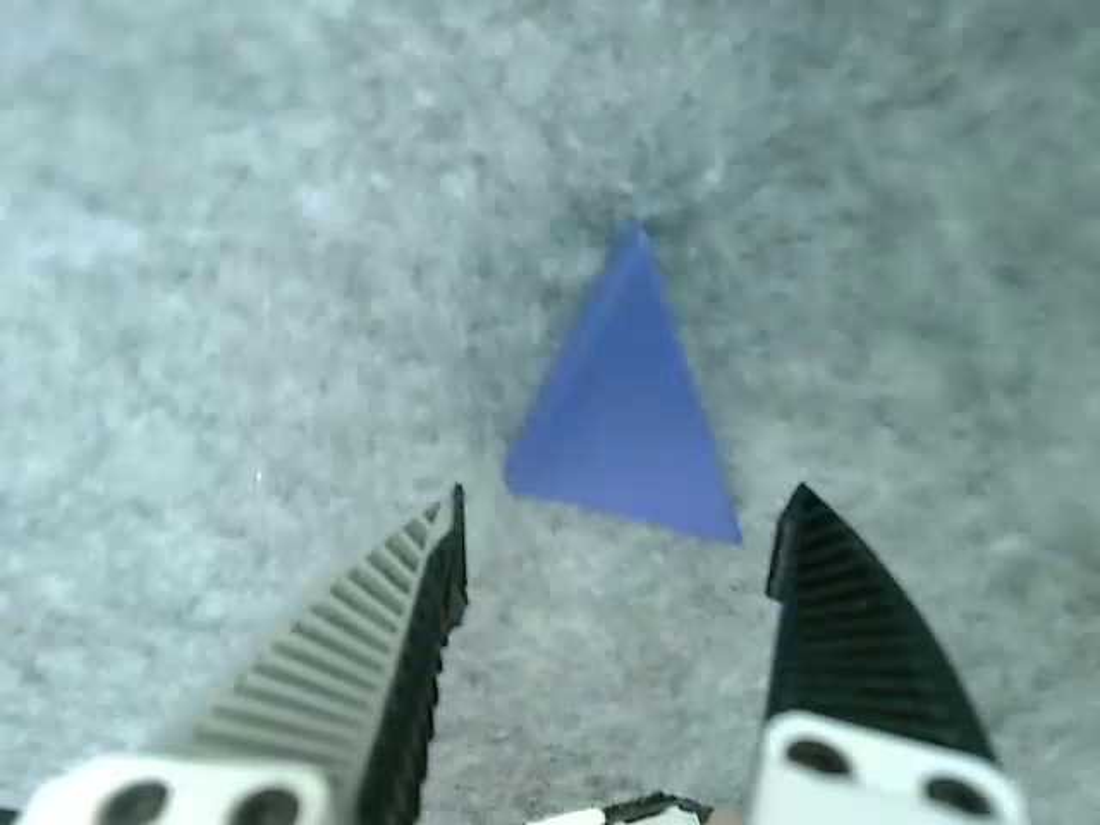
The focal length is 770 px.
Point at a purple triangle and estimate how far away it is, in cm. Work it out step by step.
Location: (624, 404)
Opposite edges: (516, 437), (693, 380)
Apparent span = sqrt((693 - 516)**2 + (437 - 380)**2) = 186 px
Actual span ~ 3.1 cm
Depth = focal length * actual span / apparent span = 770 * 3.1 / 186 = 12.8 cm
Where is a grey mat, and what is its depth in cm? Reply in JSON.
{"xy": [205, 258], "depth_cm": 11.0}
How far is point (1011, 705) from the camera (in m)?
0.20
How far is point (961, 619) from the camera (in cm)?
17.6
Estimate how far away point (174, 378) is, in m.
0.12
